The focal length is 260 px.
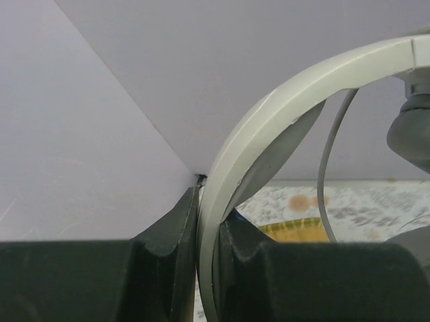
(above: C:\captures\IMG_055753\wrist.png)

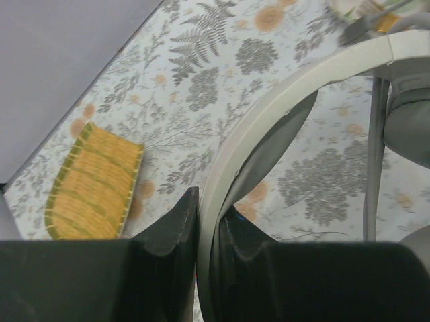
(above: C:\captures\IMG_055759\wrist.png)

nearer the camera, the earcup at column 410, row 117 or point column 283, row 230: earcup at column 410, row 117
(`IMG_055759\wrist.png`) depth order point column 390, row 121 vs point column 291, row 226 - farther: point column 291, row 226
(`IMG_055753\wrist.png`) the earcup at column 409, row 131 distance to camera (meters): 0.113
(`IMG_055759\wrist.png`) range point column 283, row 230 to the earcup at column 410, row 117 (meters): 0.242
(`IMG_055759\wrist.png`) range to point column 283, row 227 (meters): 0.337
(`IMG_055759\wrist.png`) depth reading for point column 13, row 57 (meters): 0.410
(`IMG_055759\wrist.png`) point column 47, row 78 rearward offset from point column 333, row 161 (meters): 0.141
